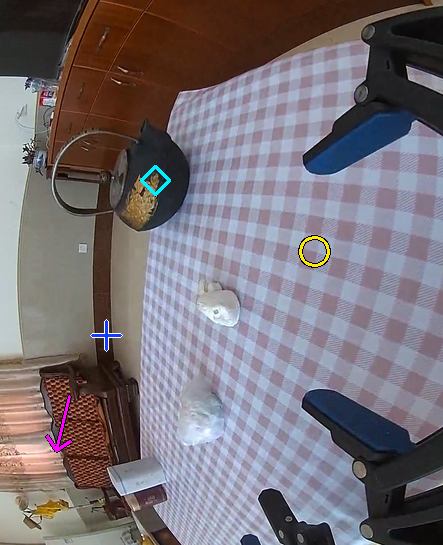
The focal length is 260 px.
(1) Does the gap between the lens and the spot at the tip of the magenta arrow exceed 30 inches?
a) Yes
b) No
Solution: a)
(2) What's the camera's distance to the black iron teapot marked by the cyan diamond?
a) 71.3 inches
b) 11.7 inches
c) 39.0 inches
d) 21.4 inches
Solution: b)
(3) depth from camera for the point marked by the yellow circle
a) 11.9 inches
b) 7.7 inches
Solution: b)
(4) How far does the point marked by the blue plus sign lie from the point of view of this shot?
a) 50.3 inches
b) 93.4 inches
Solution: b)
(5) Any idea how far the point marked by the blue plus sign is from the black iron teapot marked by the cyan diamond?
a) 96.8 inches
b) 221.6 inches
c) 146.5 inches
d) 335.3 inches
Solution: a)
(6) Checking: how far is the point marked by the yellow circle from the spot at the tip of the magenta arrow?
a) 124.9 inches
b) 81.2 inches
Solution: a)
